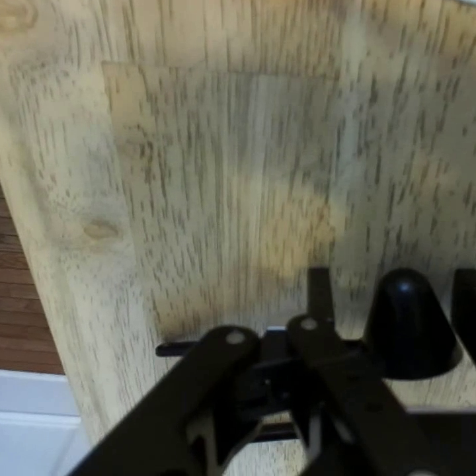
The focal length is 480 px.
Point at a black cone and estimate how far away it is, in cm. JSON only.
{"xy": [416, 336], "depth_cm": 15.5}
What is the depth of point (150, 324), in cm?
18.5
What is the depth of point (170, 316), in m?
0.182
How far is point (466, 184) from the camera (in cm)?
14.7
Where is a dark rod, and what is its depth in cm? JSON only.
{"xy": [276, 433], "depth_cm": 22.3}
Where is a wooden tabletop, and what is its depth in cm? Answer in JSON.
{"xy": [237, 172], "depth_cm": 14.6}
